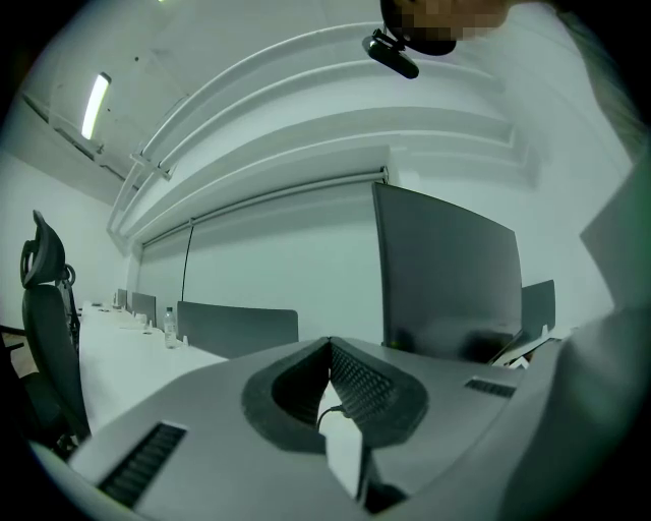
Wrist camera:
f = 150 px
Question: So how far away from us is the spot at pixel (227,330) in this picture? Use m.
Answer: 0.596 metres or so.

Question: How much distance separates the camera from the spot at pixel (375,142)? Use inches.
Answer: It's 26.8 inches away.

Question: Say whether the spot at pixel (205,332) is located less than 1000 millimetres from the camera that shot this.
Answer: yes

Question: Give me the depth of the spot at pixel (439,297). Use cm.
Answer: The depth is 19.5 centimetres.

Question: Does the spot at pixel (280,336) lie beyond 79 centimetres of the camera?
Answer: no

